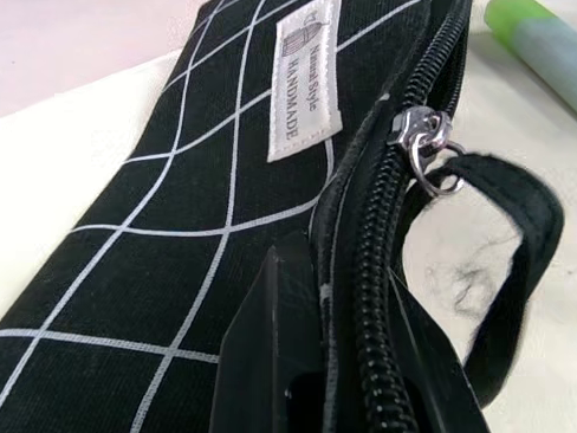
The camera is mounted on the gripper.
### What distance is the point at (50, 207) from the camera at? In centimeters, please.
That's 18 centimeters.

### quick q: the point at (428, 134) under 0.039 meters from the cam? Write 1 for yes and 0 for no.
0

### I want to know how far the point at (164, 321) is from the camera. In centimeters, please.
The point at (164, 321) sits about 12 centimeters away.

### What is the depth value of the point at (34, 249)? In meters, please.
It's about 0.16 meters away.

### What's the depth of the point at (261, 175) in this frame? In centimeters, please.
14 centimeters from the camera.

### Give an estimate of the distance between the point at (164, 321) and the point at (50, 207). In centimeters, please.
Approximately 9 centimeters.

